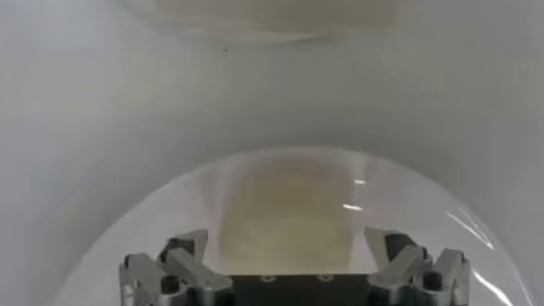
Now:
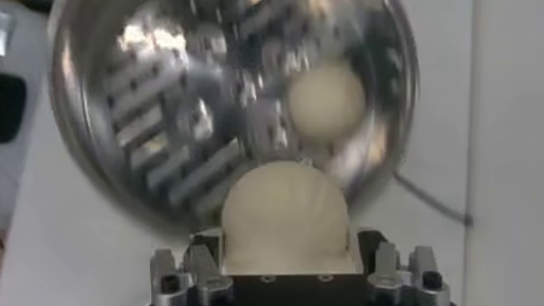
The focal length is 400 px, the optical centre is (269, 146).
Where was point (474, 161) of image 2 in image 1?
out of view
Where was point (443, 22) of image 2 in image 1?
out of view
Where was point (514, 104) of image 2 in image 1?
out of view
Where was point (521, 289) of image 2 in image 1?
out of view
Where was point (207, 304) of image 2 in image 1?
on the gripper
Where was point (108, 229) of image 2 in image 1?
[53, 78]
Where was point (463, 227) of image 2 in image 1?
out of view
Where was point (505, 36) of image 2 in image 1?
out of view
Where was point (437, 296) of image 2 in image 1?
on the gripper
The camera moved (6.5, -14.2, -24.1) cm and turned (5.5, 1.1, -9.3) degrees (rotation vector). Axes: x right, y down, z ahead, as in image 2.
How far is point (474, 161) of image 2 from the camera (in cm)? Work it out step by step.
Match in image 1: out of view, so can't triangulate
Estimated depth: about 57.0 cm
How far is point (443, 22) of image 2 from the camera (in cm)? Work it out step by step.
Match in image 1: out of view, so can't triangulate
Estimated depth: about 59.9 cm
